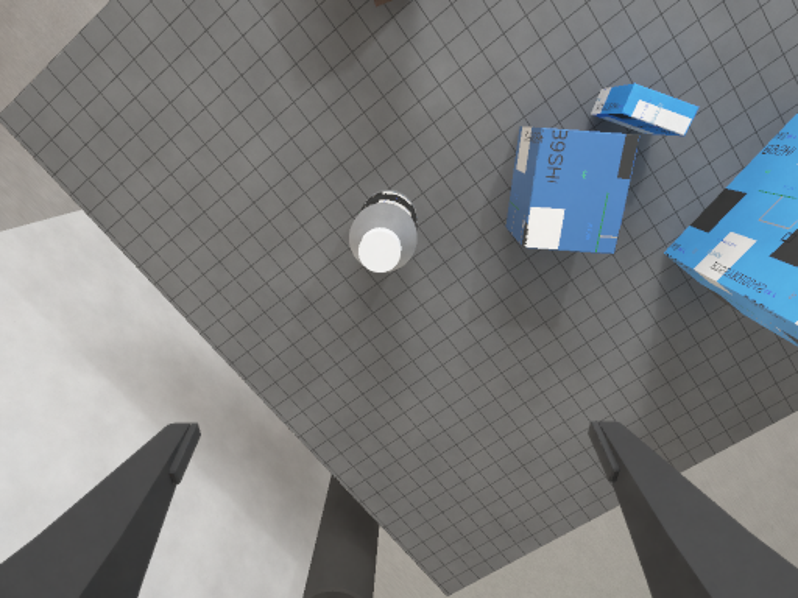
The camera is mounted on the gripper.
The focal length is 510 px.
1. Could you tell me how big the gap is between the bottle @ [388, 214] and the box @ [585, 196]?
9 centimeters
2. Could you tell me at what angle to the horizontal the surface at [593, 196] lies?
0 degrees
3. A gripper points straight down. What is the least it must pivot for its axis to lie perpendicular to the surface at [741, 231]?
90 degrees
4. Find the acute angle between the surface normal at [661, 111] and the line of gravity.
0 degrees
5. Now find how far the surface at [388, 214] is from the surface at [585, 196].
15 centimeters
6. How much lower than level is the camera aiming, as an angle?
71 degrees
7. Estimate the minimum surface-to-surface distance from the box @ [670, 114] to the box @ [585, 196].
1 centimeter
